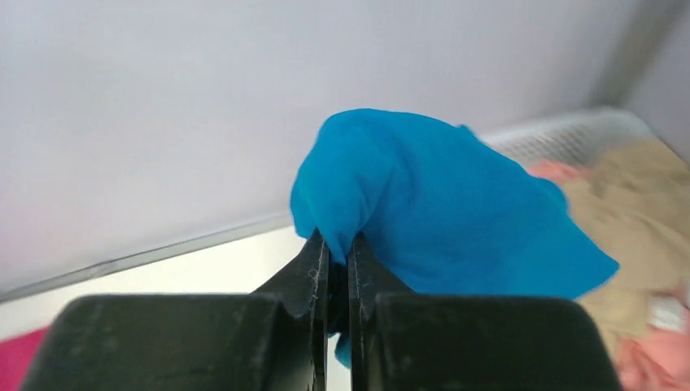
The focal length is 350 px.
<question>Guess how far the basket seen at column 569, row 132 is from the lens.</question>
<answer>About 0.473 m.</answer>
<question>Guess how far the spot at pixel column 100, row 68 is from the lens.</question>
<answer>About 0.330 m.</answer>
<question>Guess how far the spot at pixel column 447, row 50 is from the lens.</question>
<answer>About 0.376 m.</answer>
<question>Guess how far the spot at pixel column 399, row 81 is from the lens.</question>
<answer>About 0.404 m.</answer>
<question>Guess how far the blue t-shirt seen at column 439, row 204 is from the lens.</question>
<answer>About 0.146 m.</answer>
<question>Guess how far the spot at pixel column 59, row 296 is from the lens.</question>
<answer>About 0.690 m.</answer>
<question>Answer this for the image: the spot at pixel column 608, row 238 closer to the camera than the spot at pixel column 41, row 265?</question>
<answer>Yes.</answer>
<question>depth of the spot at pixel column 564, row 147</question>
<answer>About 0.479 m.</answer>
